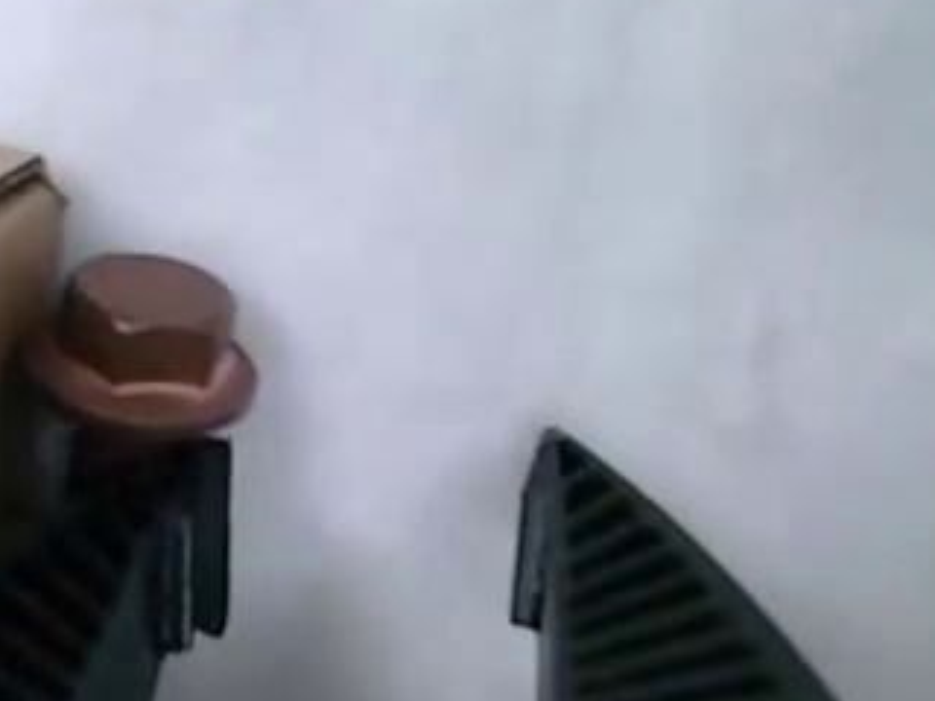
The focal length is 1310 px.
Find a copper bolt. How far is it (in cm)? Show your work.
Pixel: (144, 343)
Edges: (24, 347), (241, 347)
Size in pixels = 241 - 24 = 217 px
True size ≈ 2.0 cm
Distance = focal length * true size / size in pixels = 1310 * 2.0 / 217 = 12.1 cm
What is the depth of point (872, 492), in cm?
12.7
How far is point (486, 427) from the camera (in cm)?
13.1
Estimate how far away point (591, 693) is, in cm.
9.5
